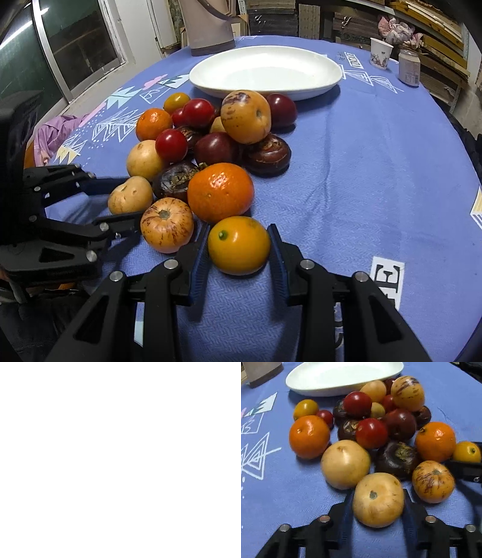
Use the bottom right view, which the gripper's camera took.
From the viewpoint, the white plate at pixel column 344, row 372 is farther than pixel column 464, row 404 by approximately 74 mm.
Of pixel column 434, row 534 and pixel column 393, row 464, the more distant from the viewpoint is pixel column 393, row 464.
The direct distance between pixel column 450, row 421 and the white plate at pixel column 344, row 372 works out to 254 mm.
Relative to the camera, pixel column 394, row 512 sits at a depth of 91 mm.
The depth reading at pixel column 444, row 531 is 57 mm.
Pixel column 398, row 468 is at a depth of 121 mm.
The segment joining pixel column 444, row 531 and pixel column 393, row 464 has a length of 75 mm.
